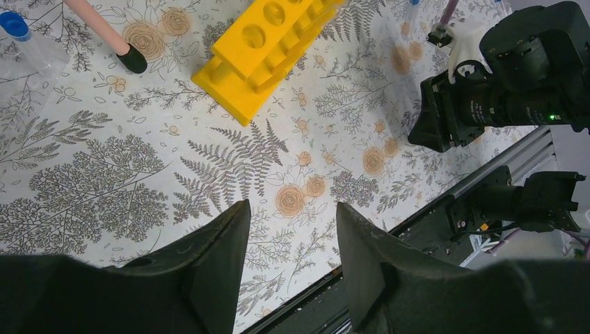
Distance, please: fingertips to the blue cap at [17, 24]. That's about 21.5 centimetres.
